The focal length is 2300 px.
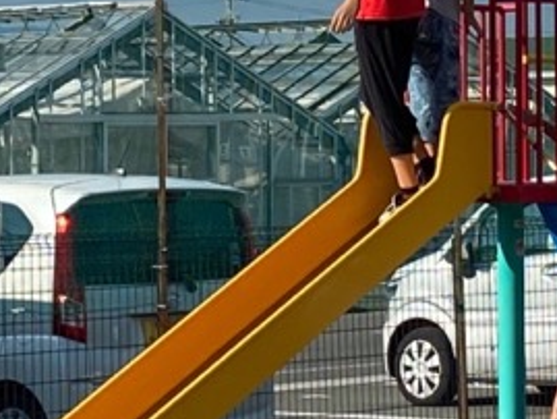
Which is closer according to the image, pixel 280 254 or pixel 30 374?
pixel 280 254

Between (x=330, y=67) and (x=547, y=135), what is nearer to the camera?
(x=547, y=135)

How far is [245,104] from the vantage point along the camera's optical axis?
1221 inches

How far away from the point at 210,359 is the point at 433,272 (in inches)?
338

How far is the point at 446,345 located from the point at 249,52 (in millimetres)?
15218

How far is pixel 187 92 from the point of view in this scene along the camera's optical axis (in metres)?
30.2

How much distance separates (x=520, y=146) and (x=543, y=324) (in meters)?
6.77

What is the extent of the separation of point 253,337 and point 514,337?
146cm

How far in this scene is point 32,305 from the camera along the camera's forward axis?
12.2m

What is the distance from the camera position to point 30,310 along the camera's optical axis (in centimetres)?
1217

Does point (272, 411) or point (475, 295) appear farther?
point (475, 295)

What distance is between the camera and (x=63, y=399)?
12084 mm

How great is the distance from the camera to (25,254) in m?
12.4

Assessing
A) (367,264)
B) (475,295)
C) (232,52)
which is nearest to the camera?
(367,264)

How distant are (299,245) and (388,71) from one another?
906 mm

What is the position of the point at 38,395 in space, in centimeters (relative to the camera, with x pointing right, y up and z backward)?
(-125, -97, -1207)

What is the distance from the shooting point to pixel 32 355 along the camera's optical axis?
1207 centimetres

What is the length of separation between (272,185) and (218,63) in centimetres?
201

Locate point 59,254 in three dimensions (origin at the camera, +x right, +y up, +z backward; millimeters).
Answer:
(-1163, -236, -12271)

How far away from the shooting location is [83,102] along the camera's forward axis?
3008cm

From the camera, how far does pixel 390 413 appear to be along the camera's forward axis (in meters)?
14.8

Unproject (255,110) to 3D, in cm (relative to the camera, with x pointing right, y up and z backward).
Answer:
(-31, 133, -3104)

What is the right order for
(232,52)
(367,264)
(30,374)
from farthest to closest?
(232,52) → (30,374) → (367,264)
